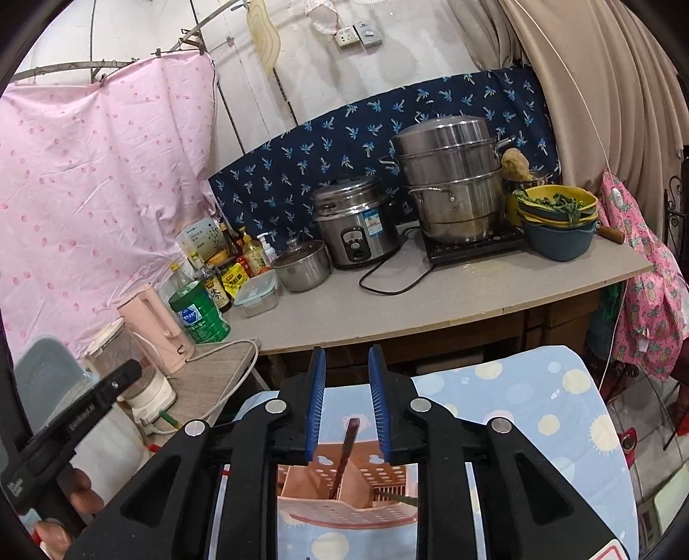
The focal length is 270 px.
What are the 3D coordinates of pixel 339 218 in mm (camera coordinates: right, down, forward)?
(-21, -206, 756)

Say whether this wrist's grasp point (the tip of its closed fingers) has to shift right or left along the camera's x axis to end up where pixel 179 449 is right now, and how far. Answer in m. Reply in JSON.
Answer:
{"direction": "left", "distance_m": 0.046}

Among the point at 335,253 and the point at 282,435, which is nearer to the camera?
the point at 282,435

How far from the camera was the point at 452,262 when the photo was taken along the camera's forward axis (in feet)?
2.183

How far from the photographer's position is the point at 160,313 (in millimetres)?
551

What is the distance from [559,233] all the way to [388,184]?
645mm

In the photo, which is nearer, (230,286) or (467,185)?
(467,185)

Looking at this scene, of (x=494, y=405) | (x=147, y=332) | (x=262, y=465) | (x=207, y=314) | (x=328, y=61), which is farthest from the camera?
(x=328, y=61)

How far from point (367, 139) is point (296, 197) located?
37.2cm

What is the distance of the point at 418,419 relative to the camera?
68mm

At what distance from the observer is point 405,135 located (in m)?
0.570

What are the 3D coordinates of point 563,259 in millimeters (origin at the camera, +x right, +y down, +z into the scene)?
(530, -74, 488)

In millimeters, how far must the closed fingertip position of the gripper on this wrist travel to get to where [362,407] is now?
341

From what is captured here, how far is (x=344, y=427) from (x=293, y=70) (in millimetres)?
1245

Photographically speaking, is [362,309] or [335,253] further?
[335,253]

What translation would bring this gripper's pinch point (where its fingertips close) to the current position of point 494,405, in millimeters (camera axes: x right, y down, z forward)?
(221, 137, 200)

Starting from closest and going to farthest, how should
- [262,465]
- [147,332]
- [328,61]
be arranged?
[262,465] < [147,332] < [328,61]

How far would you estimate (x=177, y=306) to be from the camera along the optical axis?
0.643m

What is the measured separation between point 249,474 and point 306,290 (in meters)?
0.796

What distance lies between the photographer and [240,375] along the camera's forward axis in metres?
0.541

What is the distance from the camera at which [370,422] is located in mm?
393

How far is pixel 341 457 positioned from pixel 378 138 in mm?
949

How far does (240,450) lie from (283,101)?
4.001 feet

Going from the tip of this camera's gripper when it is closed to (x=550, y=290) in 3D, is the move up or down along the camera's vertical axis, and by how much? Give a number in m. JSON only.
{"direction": "up", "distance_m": 0.035}

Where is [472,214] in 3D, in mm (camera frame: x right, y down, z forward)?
(310, -184, 589)

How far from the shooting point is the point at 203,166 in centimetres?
96.5

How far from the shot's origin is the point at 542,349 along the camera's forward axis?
14.48 inches
